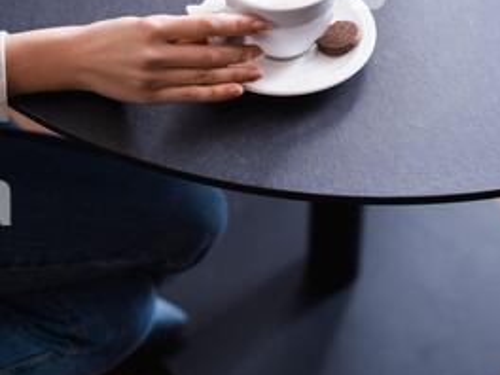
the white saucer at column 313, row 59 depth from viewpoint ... 1.11 m
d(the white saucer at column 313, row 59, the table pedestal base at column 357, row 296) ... 0.58 m
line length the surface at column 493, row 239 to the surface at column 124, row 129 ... 0.73 m
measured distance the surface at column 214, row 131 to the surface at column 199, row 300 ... 0.59 m
